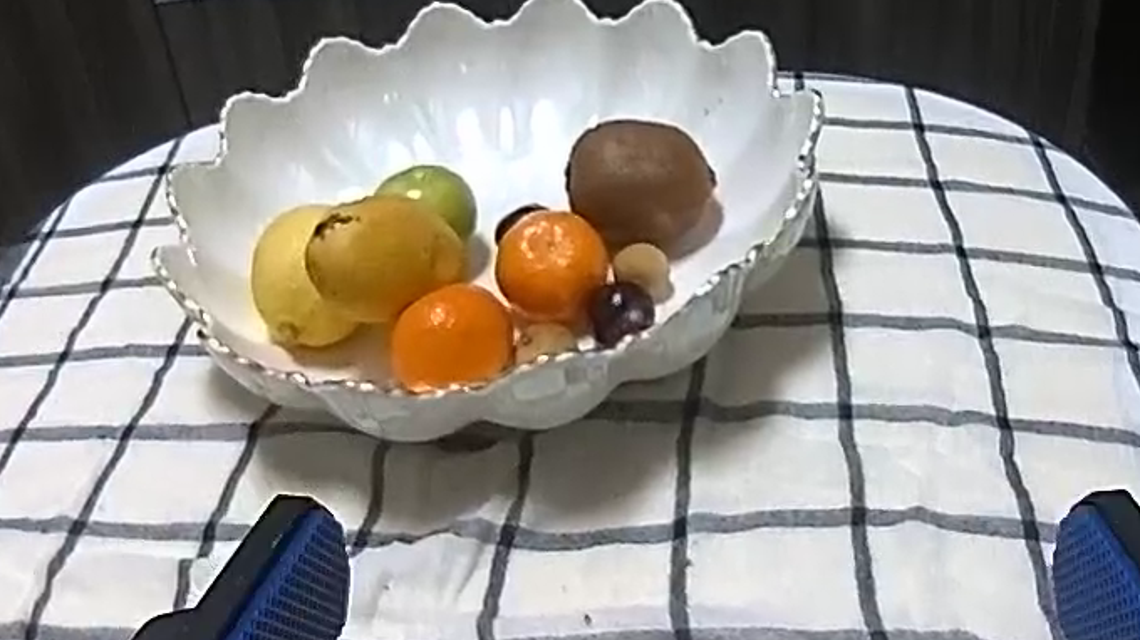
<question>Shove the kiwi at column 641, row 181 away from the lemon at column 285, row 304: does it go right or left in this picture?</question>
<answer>right</answer>
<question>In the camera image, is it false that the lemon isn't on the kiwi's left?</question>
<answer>yes</answer>
